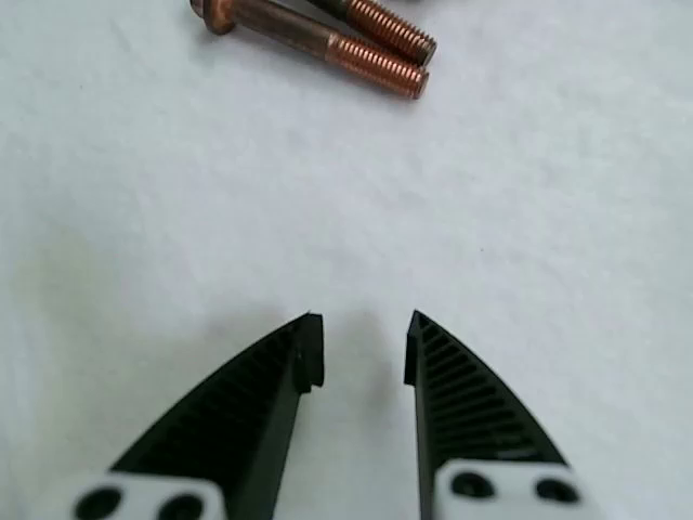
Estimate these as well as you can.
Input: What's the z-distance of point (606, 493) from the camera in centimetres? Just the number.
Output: 12.5
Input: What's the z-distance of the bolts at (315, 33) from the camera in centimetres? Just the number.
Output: 14.2
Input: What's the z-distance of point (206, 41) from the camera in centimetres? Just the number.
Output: 15.9
